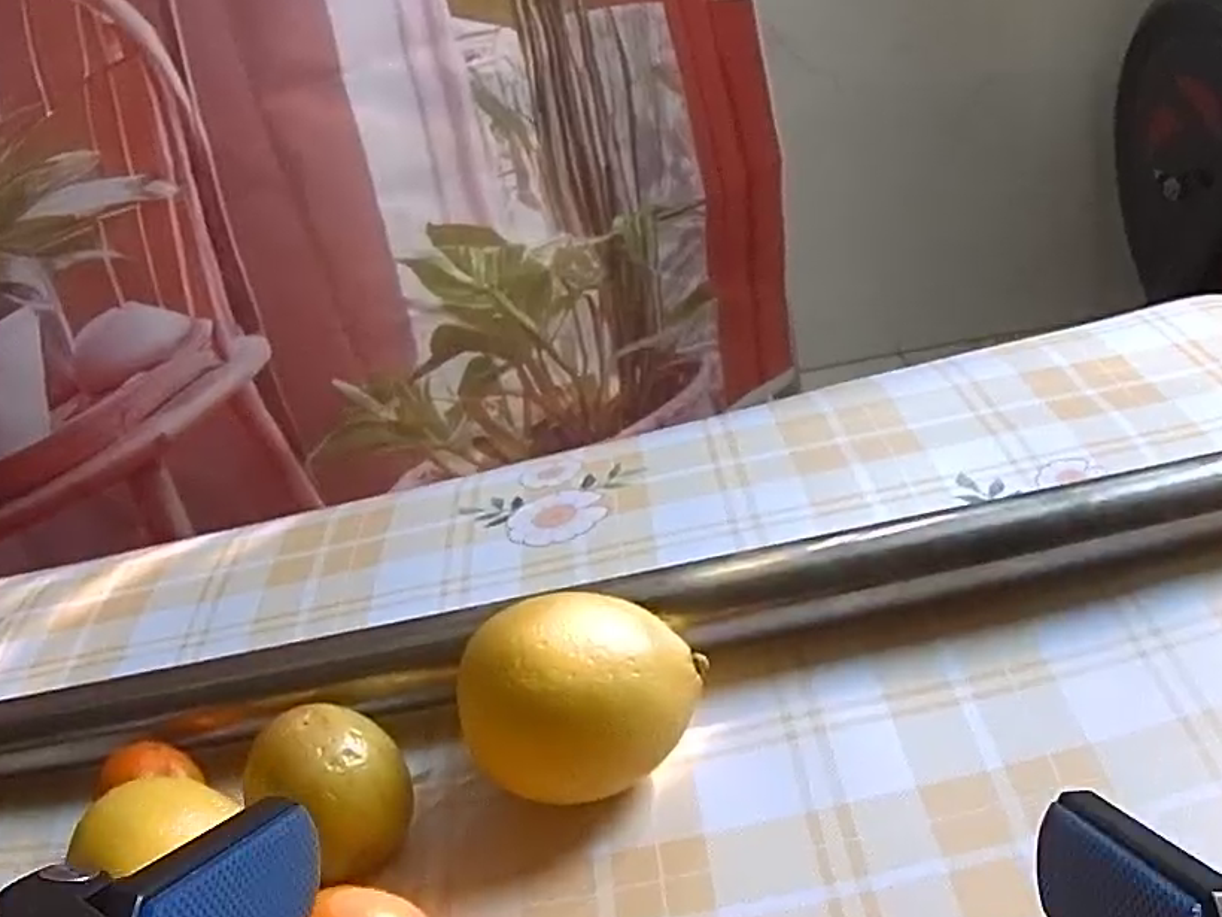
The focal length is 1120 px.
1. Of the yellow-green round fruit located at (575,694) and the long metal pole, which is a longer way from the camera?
The long metal pole
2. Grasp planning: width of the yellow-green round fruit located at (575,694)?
59 millimetres
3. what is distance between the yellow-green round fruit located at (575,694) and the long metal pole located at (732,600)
69 millimetres
